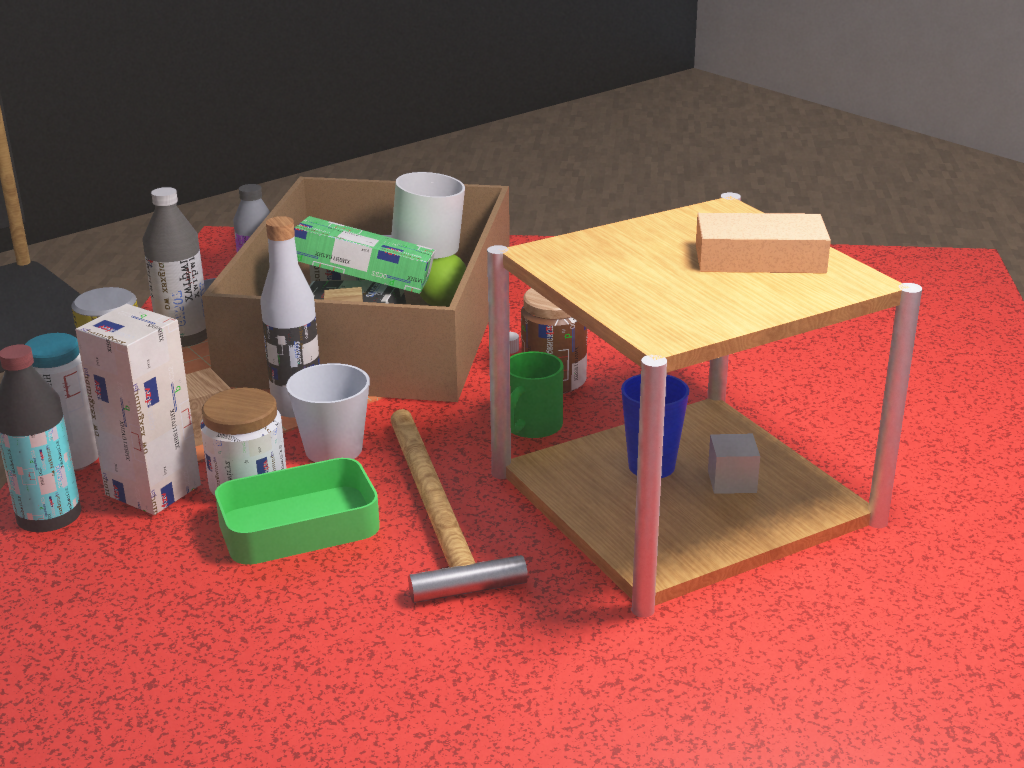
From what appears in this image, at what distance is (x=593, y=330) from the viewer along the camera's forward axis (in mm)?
1232

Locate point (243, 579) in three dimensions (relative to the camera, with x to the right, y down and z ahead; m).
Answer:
(-0.259, 0.188, 1.327)

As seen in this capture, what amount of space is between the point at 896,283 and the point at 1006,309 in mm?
626

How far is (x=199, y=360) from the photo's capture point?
5.642 feet

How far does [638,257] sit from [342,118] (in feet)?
11.68

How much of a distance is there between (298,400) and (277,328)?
114mm

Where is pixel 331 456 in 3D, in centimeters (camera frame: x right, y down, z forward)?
(-19.7, 7.9, 150.0)

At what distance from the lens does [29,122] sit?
403.7 cm

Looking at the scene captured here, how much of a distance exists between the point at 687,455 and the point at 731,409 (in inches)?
4.58

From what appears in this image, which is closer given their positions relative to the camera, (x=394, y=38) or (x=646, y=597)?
(x=646, y=597)

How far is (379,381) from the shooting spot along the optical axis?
1.62 meters

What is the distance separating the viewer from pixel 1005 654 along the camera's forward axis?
4.000 ft

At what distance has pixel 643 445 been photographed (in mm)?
1183

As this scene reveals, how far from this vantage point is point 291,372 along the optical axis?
5.132ft

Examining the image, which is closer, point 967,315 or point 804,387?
point 804,387

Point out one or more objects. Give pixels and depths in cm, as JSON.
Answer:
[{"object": "bottle", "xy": [286, 314], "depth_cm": 152.9}]

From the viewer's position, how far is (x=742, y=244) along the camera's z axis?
50.91 inches

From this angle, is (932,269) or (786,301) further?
(932,269)
